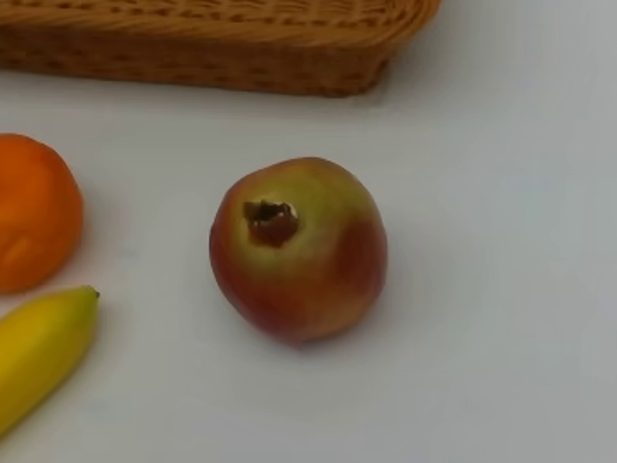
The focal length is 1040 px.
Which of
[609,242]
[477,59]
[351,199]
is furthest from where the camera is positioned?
[477,59]

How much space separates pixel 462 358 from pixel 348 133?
0.147 meters

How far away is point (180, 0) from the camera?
2.031 ft

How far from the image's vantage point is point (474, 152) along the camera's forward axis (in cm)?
52.1

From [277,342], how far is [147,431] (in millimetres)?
67

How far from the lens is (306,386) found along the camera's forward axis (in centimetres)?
44.0

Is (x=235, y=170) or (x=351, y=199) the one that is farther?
(x=235, y=170)

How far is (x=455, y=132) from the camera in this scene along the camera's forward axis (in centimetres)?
53.2

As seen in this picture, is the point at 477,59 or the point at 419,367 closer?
the point at 419,367

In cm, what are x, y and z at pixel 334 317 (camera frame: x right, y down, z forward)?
(1.1, 3.5, 42.3)

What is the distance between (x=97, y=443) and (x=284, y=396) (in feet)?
0.258

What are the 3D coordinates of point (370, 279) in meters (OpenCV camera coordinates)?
(0.025, 0.019, 0.421)

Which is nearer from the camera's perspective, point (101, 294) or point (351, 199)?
point (351, 199)

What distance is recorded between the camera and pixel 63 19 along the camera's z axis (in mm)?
505

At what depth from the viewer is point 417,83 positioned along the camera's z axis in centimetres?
55.9

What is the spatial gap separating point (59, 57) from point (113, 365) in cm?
19.1

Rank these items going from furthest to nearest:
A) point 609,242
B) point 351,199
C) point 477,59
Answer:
point 477,59, point 609,242, point 351,199

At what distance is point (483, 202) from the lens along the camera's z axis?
1.640 ft

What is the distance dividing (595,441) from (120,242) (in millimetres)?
234

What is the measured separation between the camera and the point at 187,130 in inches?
21.54

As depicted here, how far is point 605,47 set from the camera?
0.566 metres

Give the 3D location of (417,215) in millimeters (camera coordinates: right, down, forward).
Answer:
(52, -8, 498)

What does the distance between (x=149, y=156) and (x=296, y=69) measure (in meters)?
0.088
